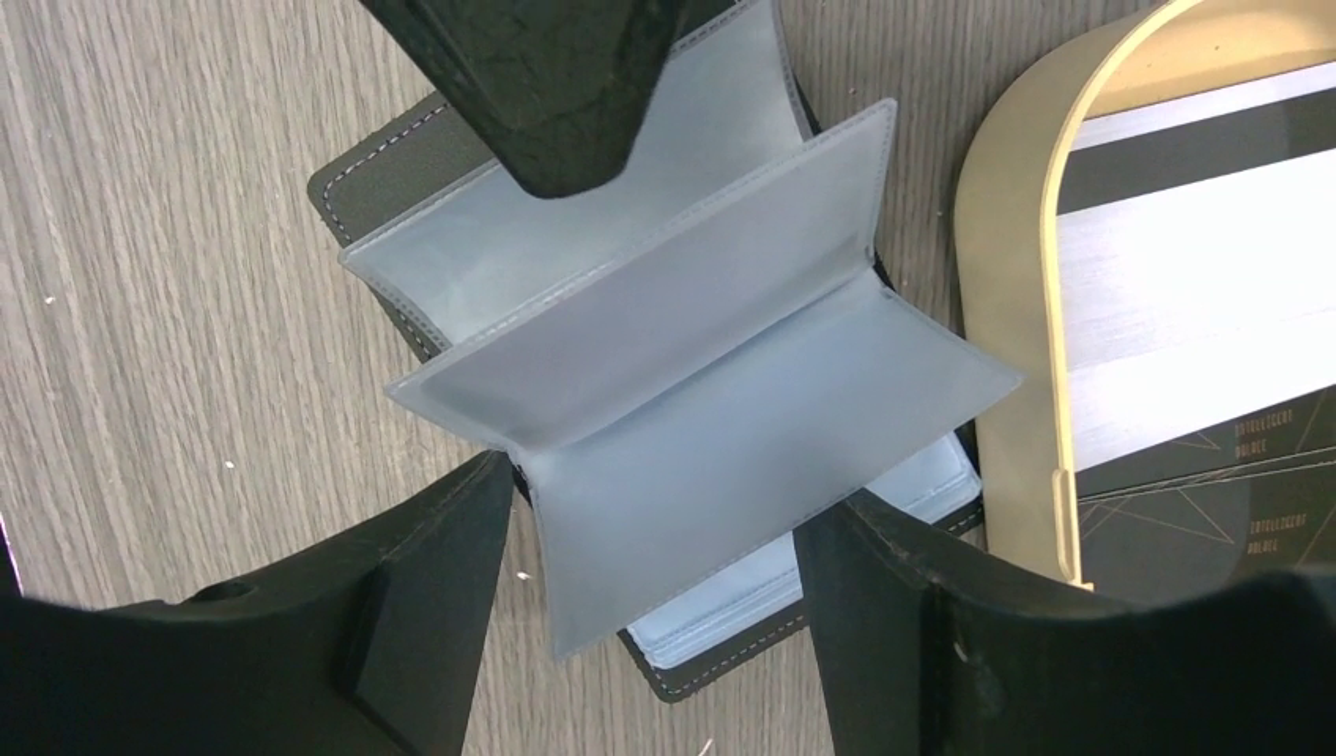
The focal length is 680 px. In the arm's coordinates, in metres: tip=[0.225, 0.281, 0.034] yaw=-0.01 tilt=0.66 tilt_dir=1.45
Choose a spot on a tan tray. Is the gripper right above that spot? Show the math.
Tan tray: pixel (1194, 46)
Going straight down, the gripper lands at: (645, 468)
Offset right in the picture ≈ 0.122 m
Offset up in the picture ≈ 0.091 m
Picture right, in the arm's axes = (cos(yaw), sin(yaw)) = (cos(-0.01), sin(-0.01)) = (1.000, -0.010)
Picture up, in the arm's axes = (-sin(yaw), cos(yaw)) = (0.010, 1.000)
Move = offset right × picture right + offset up × picture up = 0.122 × (1.000, -0.010) + 0.091 × (0.010, 1.000) = (0.123, 0.090) m
New position = tip + move = (0.225, 0.281) + (0.123, 0.090) = (0.348, 0.371) m
Distance to move = √(0.123² + 0.090²) = 0.152 m
Lined up (within 0.02 m)? 0.152 ≥ 0.02, so no
